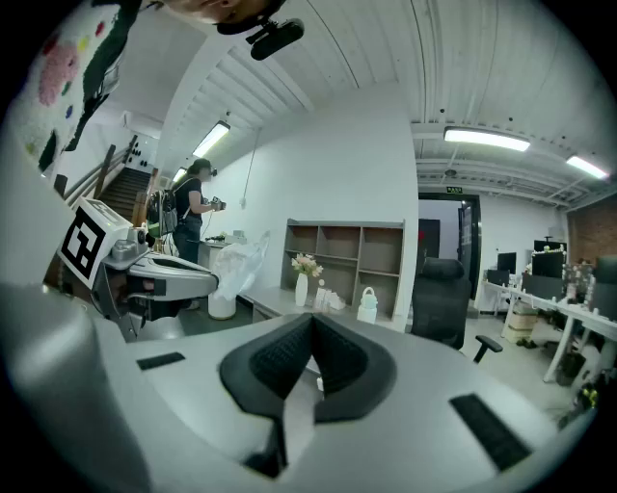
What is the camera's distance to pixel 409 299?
0.79m

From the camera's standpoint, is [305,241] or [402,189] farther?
[305,241]

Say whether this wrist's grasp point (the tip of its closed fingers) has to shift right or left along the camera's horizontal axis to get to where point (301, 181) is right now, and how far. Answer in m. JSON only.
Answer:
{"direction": "left", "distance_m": 0.105}

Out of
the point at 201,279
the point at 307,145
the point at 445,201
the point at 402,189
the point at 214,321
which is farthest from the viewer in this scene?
the point at 445,201

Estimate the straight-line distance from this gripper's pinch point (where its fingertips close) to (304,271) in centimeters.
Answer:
77.8

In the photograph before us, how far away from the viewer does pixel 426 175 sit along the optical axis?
2.47m

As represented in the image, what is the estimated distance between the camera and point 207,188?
9.564 feet

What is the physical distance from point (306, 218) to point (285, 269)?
1.571ft

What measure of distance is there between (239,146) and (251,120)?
0.59 m

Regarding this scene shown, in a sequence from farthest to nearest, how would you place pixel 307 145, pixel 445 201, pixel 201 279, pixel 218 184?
pixel 445 201 > pixel 218 184 > pixel 307 145 > pixel 201 279

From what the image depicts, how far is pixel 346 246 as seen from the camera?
1045 millimetres

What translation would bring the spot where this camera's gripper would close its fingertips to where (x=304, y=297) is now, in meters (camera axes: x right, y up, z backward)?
(-0.047, -0.285, -0.783)

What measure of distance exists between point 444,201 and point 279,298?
14.217ft

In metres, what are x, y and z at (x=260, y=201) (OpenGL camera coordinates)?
(-0.627, 0.512, -1.661)

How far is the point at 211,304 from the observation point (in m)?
1.22

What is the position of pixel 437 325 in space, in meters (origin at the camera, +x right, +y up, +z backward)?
(0.947, -0.626, -0.815)

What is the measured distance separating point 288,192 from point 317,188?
0.35 meters

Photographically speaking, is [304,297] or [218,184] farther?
[218,184]

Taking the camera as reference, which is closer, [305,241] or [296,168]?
[305,241]

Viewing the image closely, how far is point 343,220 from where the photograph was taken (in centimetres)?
108.1

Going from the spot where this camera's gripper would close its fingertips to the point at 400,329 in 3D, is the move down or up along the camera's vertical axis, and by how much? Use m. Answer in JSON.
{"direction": "down", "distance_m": 0.390}

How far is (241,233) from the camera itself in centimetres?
176.1

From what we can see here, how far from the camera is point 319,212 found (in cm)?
120.4

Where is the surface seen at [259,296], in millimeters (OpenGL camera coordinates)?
(-369, -364, -947)

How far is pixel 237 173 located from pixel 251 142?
22.76 inches

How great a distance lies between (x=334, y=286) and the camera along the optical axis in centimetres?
106.6

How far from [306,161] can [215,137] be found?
162.1cm
